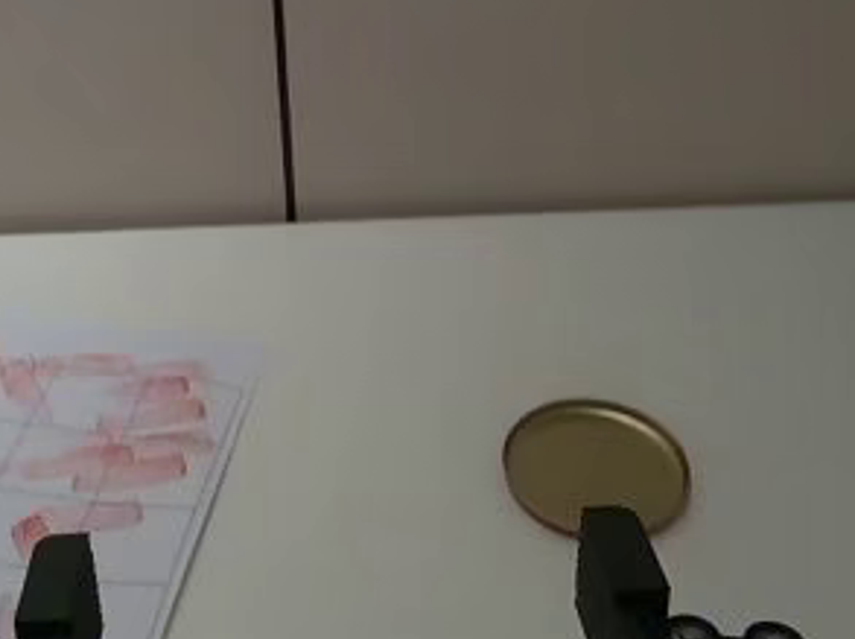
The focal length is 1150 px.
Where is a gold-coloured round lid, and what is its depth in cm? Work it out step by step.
Position in the image: (579, 456)
Opposite edges: (506, 466), (687, 466)
Size in pixels = 687 − 506 = 181 px
Actual size ≈ 6.4 cm
Depth = focal length × actual size ÷ size in pixels = 1150 × 6.4 ÷ 181 = 40.7 cm
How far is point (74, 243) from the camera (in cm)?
53.5
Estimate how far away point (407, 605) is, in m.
0.368
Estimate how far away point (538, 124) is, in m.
0.513
